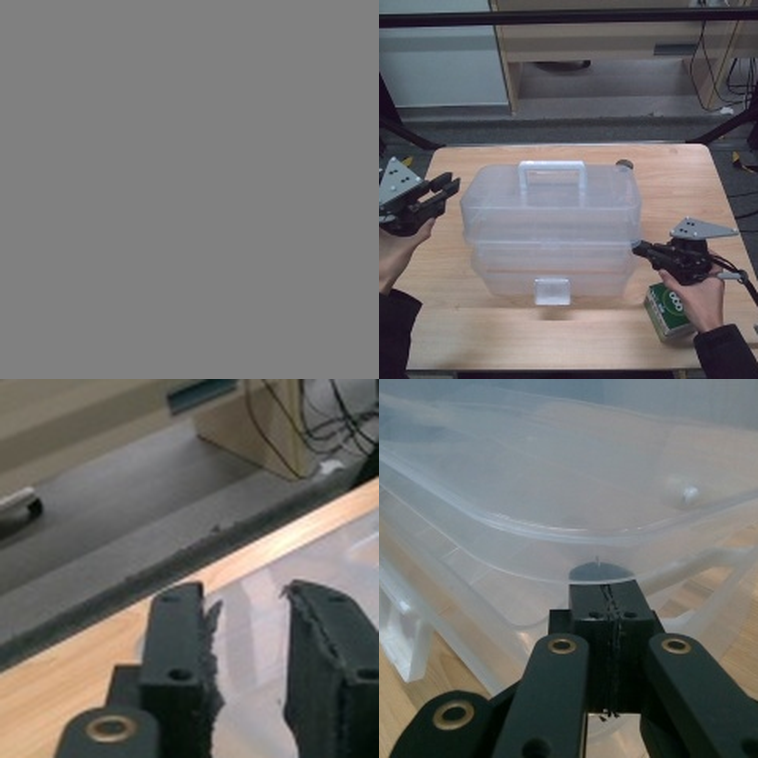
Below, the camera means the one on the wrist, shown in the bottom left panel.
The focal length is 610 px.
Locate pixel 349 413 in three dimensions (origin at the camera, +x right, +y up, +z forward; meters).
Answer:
(0.522, 0.503, 2.002)

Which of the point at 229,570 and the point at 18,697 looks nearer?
the point at 18,697

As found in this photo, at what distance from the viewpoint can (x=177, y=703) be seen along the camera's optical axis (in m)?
0.08

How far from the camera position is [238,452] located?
6.771ft

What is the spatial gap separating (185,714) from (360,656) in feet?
0.08

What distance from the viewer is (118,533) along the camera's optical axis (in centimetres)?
184.0

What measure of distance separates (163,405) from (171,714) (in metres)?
1.57

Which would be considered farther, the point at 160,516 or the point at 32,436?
the point at 160,516

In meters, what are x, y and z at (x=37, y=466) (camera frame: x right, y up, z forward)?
(-0.366, 0.244, 1.467)

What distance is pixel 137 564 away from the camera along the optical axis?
5.536 ft

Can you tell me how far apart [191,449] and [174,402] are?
1.960 ft

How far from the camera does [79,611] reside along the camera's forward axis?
156.9 centimetres

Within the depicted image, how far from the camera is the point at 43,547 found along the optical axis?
1852mm

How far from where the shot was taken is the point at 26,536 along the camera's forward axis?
6.341 ft

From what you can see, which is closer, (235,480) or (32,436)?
(32,436)

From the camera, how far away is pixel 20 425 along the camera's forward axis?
1407 millimetres

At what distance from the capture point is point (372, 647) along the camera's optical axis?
0.08 meters

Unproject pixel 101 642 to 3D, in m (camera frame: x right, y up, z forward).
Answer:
(-0.077, -0.065, 0.524)

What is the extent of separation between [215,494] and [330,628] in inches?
72.34

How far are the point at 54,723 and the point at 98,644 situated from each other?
8.5cm

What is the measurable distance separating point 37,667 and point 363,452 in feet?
5.28

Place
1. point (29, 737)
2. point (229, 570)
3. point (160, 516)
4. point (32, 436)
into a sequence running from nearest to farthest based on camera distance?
point (29, 737) < point (229, 570) < point (32, 436) < point (160, 516)

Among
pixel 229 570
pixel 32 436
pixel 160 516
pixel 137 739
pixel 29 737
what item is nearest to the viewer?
pixel 137 739
